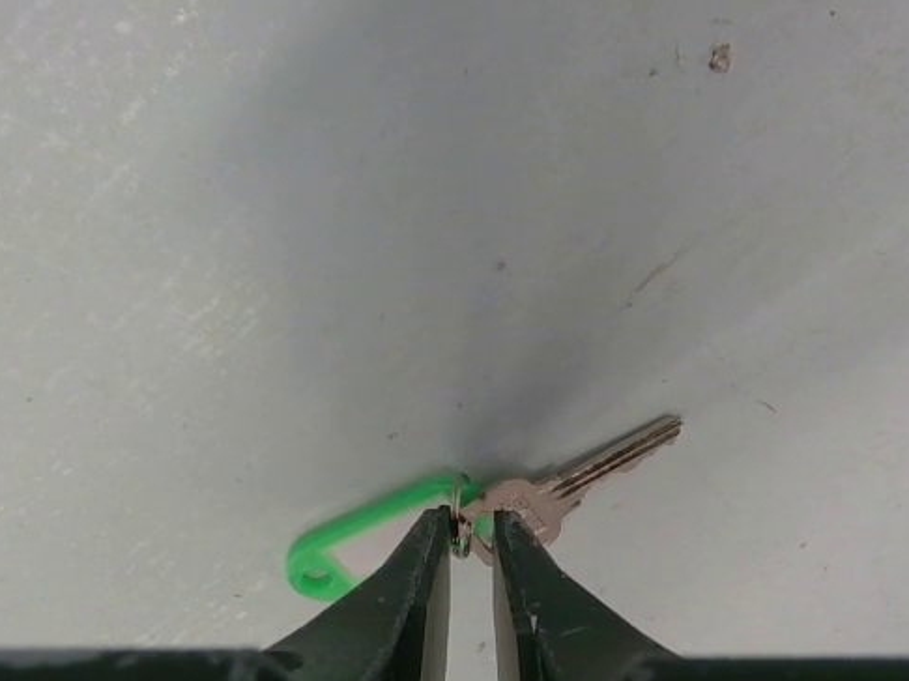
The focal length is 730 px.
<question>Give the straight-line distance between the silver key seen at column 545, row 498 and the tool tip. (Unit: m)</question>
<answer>0.021</answer>
